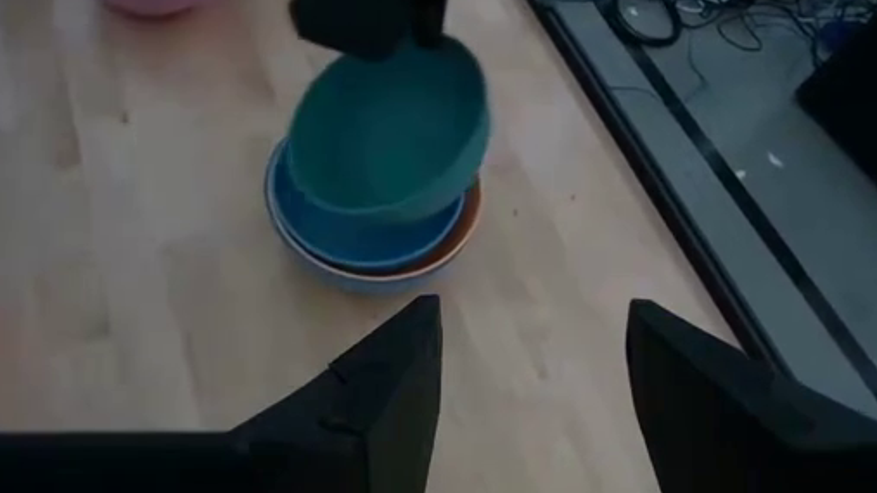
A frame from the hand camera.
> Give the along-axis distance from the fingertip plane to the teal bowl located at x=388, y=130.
~34 cm
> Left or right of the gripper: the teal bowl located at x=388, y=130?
left
